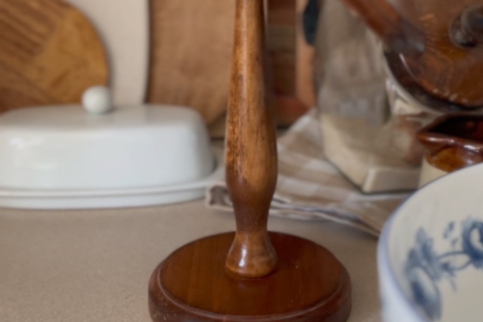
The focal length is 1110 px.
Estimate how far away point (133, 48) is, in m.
1.07
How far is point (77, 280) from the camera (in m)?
0.83
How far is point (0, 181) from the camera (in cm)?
95.6
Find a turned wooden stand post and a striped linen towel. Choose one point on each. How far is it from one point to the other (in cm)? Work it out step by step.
Turned wooden stand post: at (249, 259), depth ≈ 78.1 cm
Striped linen towel: at (314, 185), depth ≈ 97.1 cm
Gap across the image ≈ 6.4 cm
Depth gap = 97.1 − 78.1 = 19.0 cm
Distance = √(gap across the image² + depth gap²) = √(6.4² + 19.0²) = 20.0 cm
